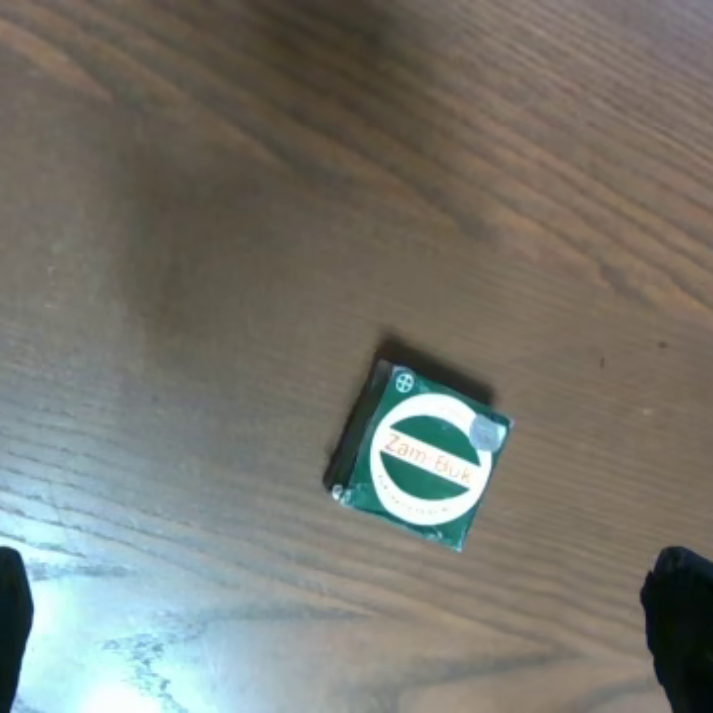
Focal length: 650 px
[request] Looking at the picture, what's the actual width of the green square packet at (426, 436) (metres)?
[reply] around 0.066 metres
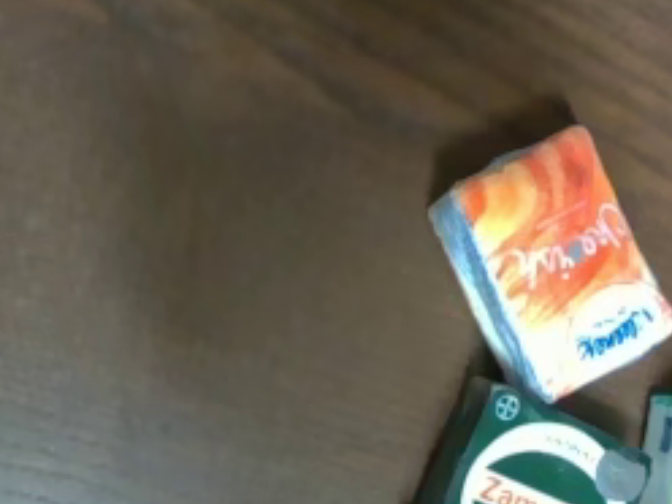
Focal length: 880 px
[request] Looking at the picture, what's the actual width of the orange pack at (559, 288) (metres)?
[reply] around 0.054 metres
